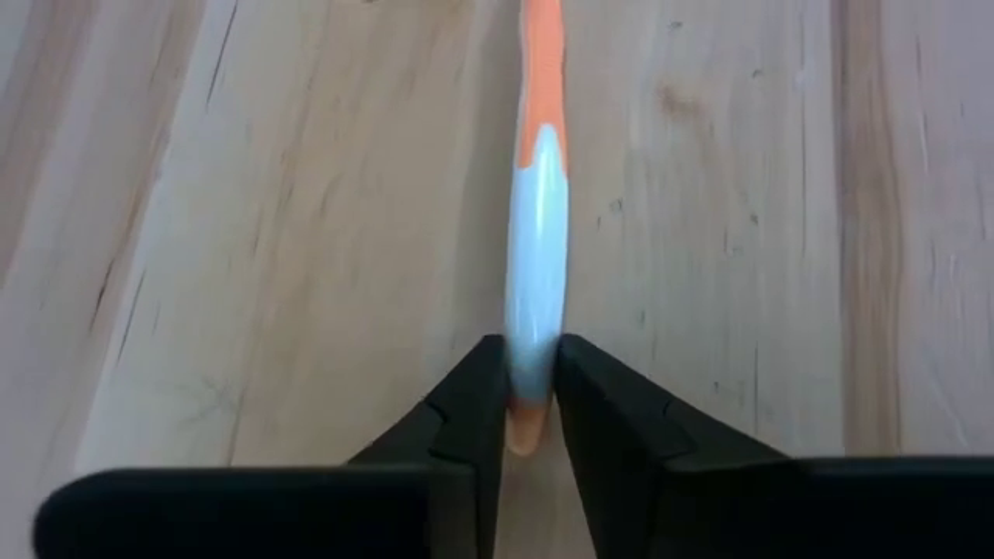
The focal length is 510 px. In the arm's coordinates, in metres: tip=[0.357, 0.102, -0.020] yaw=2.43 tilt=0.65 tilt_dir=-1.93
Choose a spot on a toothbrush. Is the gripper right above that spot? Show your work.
Toothbrush: pixel (539, 191)
Where the gripper would land: (543, 359)
Error right in the picture ≈ 0.004 m
Error up in the picture ≈ 0.027 m
Picture right, in the arm's axes = (cos(yaw), sin(yaw)) = (cos(2.43), sin(2.43)) = (-0.757, 0.653)
Picture up, in the arm's axes = (-sin(yaw), cos(yaw)) = (-0.653, -0.757)
Move = error right × picture right + error up × picture up = 0.004 × (-0.757, 0.653) + 0.027 × (-0.653, -0.757) = (-0.021, -0.018) m
Goal = tip + move = (0.357, 0.102) + (-0.021, -0.018) = (0.336, 0.084) m
Length of the move = √((-0.021)² + (-0.018)²) = 0.028 m
Lined up (within 0.02 m)? 0.028 ≥ 0.02, so no
